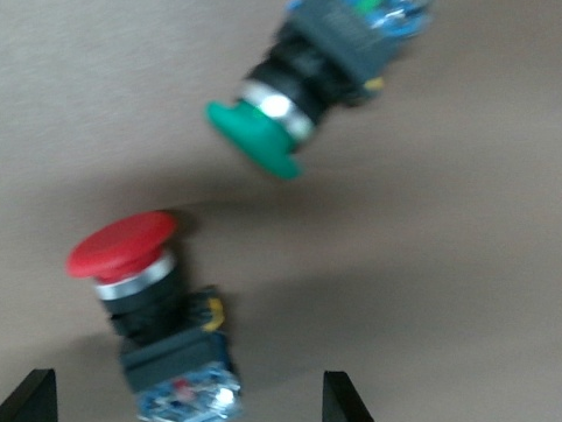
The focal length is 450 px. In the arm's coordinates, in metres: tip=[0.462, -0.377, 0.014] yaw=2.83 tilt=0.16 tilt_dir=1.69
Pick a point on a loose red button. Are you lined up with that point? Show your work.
Loose red button: pixel (150, 321)
Spot straight below the gripper: (190, 381)
Error right in the picture ≈ -0.014 m
Error up in the picture ≈ 0.026 m
Picture right, in the arm's axes = (cos(yaw), sin(yaw)) = (cos(2.83), sin(2.83)) = (-0.952, 0.307)
Picture up, in the arm's axes = (-sin(yaw), cos(yaw)) = (-0.307, -0.952)
Move = error right · picture right + error up · picture up = -0.014 · (-0.952, 0.307) + 0.026 · (-0.307, -0.952) = (0.005, -0.029) m
New position = tip + move = (0.462, -0.377) + (0.005, -0.029) = (0.467, -0.406) m
Distance to move = √(0.005² + (-0.029)²) = 0.029 m
Lined up (within 0.02 m)? 0.029 ≥ 0.02, so no
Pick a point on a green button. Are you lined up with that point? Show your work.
Green button: pixel (321, 55)
Spot straight below the gripper: (190, 381)
Error right in the picture ≈ 0.041 m
Error up in the picture ≈ 0.111 m
Picture right, in the arm's axes = (cos(yaw), sin(yaw)) = (cos(2.83), sin(2.83)) = (-0.952, 0.307)
Picture up, in the arm's axes = (-sin(yaw), cos(yaw)) = (-0.307, -0.952)
Move = error right · picture right + error up · picture up = 0.041 · (-0.952, 0.307) + 0.111 · (-0.307, -0.952) = (-0.073, -0.093) m
New position = tip + move = (0.462, -0.377) + (-0.073, -0.093) = (0.389, -0.470) m
Distance to move = √((-0.073)² + (-0.093)²) = 0.118 m
Lined up (within 0.02 m)? 0.118 ≥ 0.02, so no
